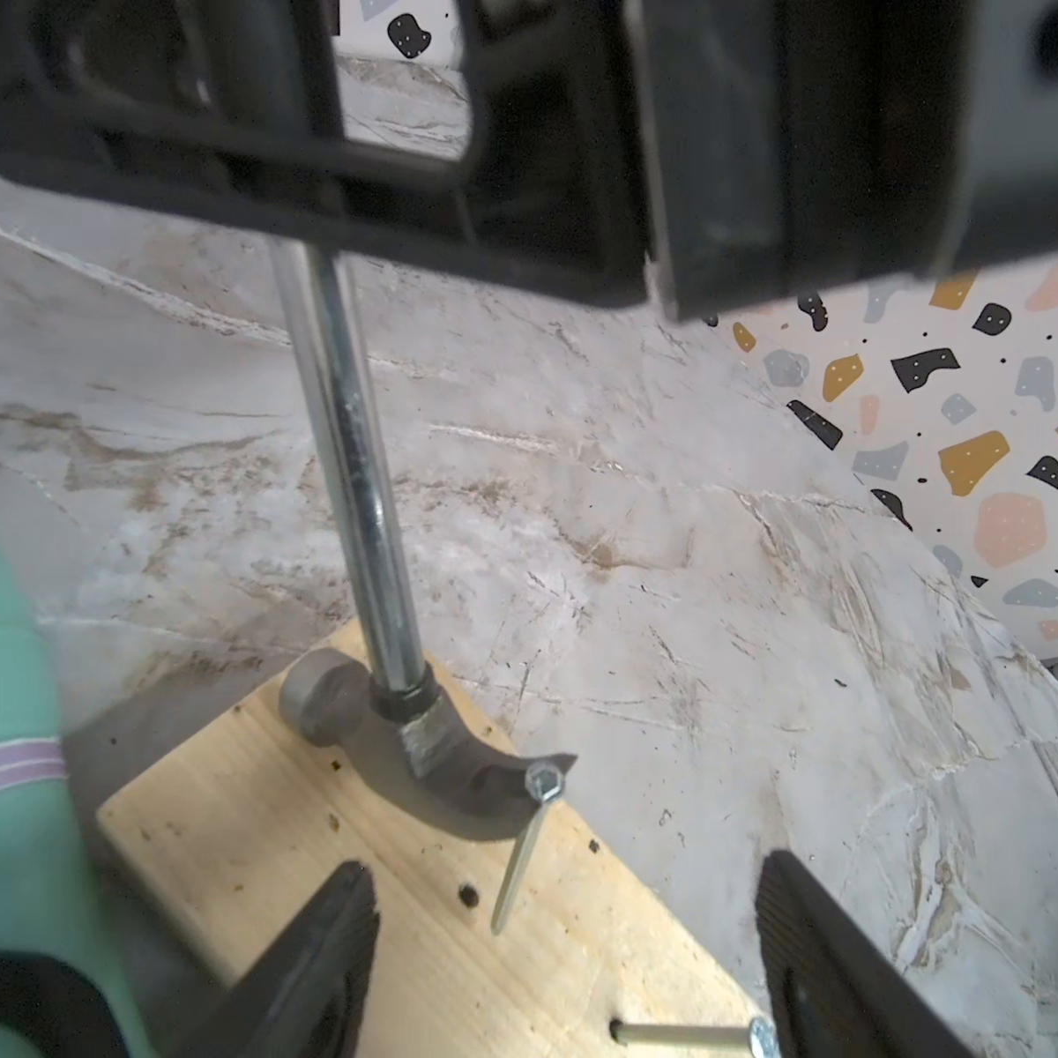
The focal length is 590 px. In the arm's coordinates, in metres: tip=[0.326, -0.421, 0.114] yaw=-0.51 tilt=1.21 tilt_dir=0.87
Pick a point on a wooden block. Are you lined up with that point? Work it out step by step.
Wooden block: pixel (232, 828)
Going straight down, the gripper lands at: (446, 945)
Gap right in the image ≈ -0.051 m
Gap up in the image ≈ 0.017 m
Image right, in the arm's axes = (cos(yaw), sin(yaw)) = (cos(-0.51), sin(-0.51)) = (0.873, -0.488)
Image up, in the arm's axes = (-sin(yaw), cos(yaw)) = (0.488, 0.873)
Move = gap right × image right + gap up × image up = -0.051 × (0.873, -0.488) + 0.017 × (0.488, 0.873) = (-0.036, 0.040) m
New position = tip + move = (0.326, -0.421) + (-0.036, 0.040) = (0.290, -0.381) m
Length of the move = √((-0.036)² + 0.040²) = 0.054 m
Lined up (within 0.02 m)? 0.054 ≥ 0.02, so no
